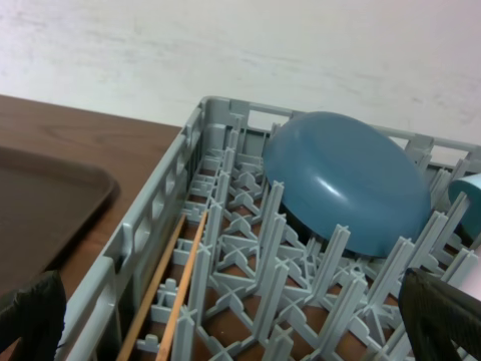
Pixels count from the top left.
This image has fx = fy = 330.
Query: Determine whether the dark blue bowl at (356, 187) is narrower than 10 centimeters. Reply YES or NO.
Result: NO.
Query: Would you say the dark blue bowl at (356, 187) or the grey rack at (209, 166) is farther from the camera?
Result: The grey rack.
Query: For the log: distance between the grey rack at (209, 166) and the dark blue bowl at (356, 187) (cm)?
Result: ~23.9 centimeters.
